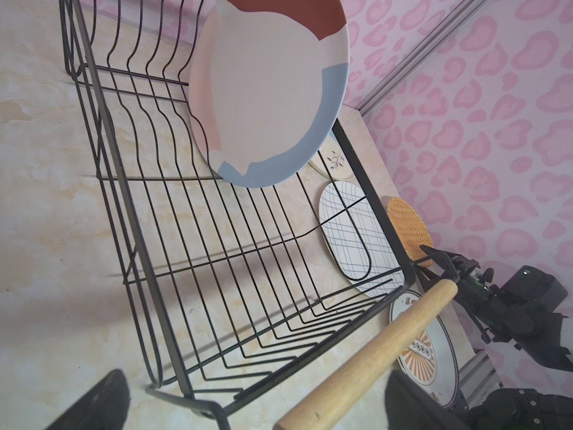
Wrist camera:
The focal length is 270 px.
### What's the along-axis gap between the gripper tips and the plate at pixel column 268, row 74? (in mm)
339 millimeters

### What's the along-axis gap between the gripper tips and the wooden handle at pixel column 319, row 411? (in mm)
24 millimeters

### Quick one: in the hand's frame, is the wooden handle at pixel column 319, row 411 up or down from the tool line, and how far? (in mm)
Down 53 millimeters

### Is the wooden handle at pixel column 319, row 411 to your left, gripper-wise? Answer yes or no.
No

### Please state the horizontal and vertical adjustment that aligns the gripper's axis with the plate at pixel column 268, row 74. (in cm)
Right 2.4 centimeters and up 10.1 centimeters

